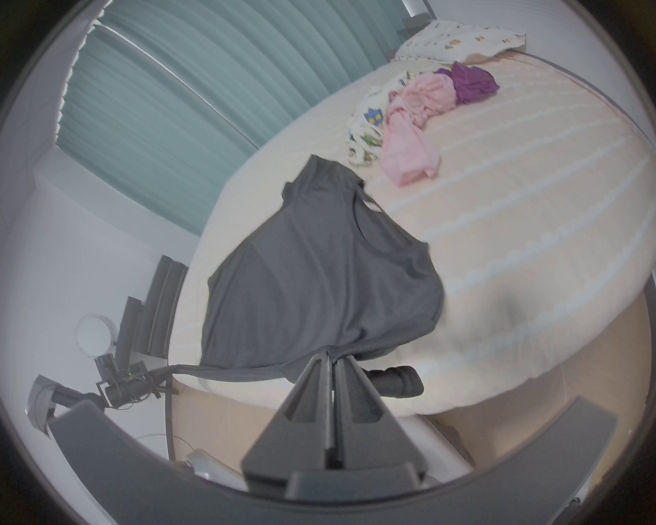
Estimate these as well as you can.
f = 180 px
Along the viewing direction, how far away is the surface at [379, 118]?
Maybe 28.7 centimetres.

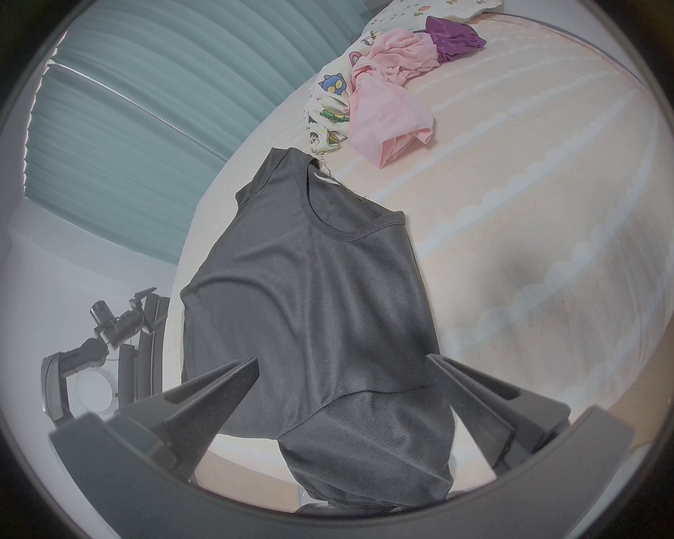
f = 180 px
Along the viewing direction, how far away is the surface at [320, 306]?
Maybe 17.0 centimetres.

